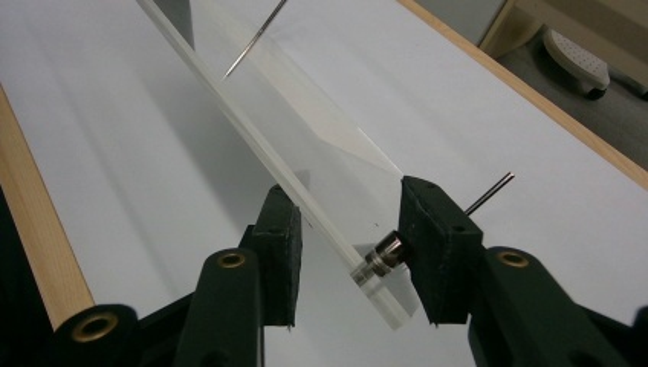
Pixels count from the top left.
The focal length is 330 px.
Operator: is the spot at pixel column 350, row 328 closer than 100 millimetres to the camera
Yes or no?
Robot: no
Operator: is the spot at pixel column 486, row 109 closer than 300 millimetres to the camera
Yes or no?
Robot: no
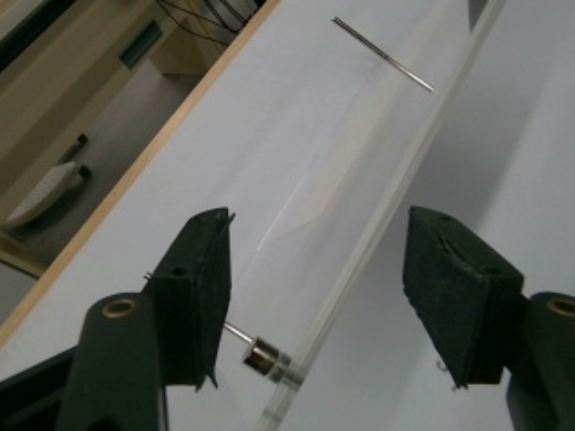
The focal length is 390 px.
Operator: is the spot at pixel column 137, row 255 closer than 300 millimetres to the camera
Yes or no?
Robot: no
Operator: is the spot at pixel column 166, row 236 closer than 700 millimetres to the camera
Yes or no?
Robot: yes
